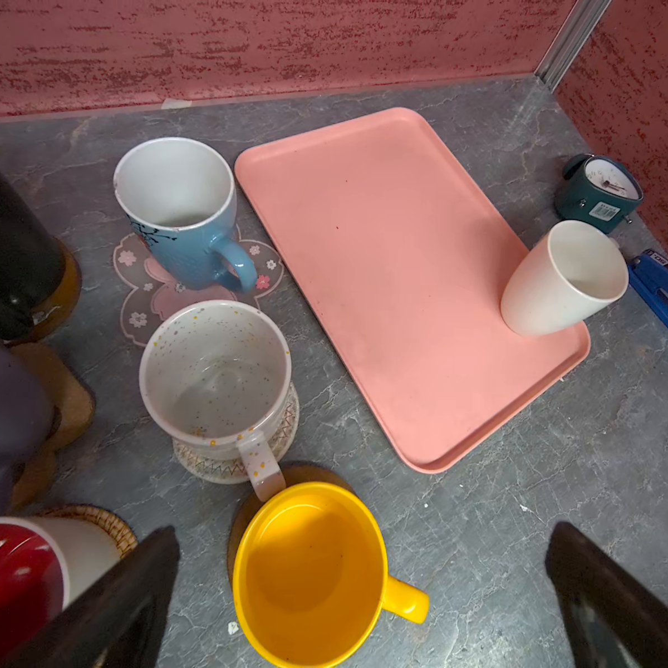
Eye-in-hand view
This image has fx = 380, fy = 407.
1. Which way should the end effector shift to line up with the woven round, left or right?
left
2. how far in front of the tool tip is the paw, along the approach
Use mm. Just the number.
184
3. How far must the arm move sideways so the gripper is aligned with the flower, in mm?
left: 195
4. L/R offset to the brown disc from the tips, in mm?
left: 253
